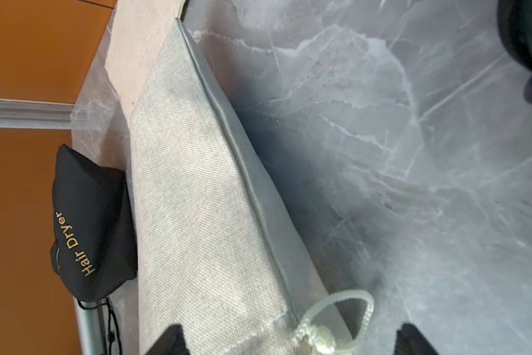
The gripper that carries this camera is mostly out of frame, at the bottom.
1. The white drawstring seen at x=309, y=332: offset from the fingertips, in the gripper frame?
Right 0.7 centimeters, then down 4.6 centimeters, then forward 3.8 centimeters
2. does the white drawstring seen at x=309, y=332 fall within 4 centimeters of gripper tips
No
